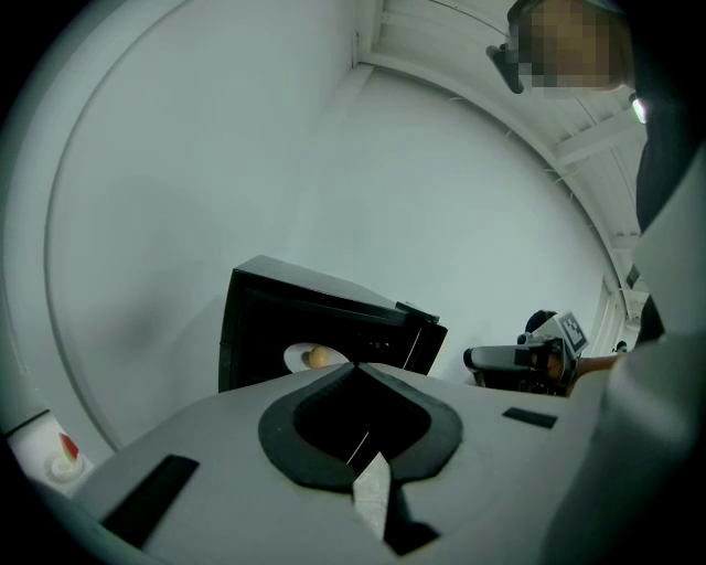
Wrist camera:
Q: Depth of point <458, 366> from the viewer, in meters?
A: 1.144 m
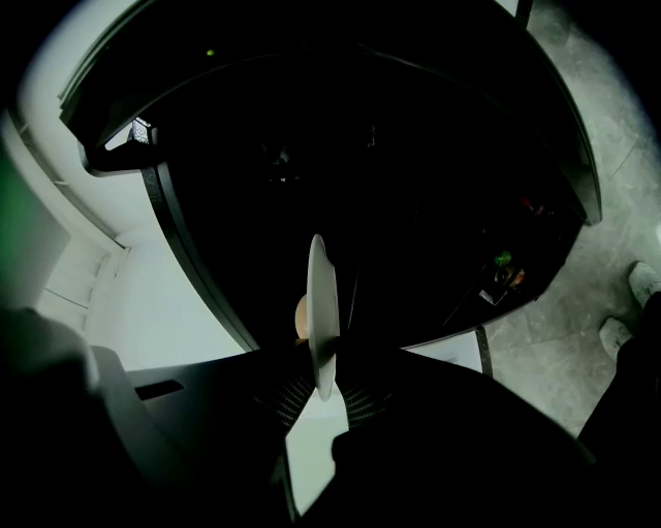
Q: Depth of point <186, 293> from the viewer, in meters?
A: 0.688 m
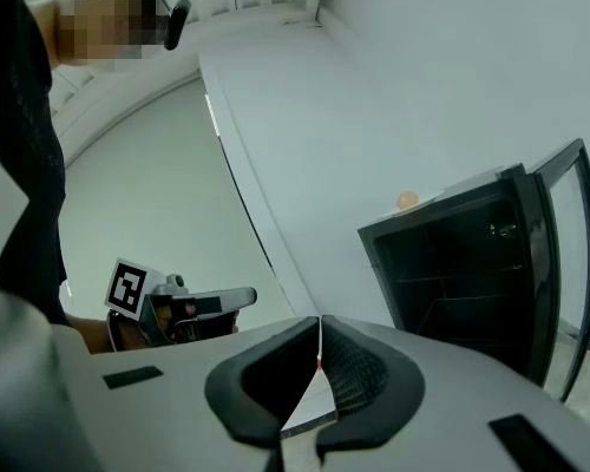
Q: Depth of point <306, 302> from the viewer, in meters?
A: 0.831 m
